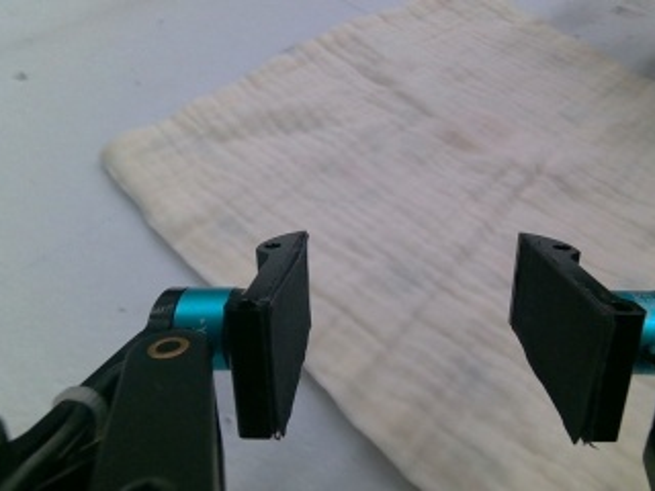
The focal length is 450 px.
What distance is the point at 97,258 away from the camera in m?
0.184

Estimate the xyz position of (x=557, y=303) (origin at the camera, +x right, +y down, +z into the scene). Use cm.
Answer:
(4.4, 1.1, 8.2)

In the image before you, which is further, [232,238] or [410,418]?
[232,238]

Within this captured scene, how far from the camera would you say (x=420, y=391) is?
155 mm

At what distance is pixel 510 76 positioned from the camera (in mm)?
269

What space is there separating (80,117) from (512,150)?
0.726 feet

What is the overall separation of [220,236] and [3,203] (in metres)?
0.092

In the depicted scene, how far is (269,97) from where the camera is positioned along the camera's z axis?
0.809 feet

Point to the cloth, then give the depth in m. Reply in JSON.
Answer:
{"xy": [467, 166], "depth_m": 0.221}

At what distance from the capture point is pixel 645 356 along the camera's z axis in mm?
70

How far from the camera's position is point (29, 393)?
15.3 cm

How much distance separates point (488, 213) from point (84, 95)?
214 millimetres

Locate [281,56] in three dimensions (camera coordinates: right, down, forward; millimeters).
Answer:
(-27, -114, 270)

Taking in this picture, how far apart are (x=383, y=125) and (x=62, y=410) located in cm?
20.3

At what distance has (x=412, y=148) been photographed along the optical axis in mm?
227

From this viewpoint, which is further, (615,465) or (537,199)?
(537,199)

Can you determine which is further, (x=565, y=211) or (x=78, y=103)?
(x=78, y=103)

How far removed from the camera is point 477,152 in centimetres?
22.7
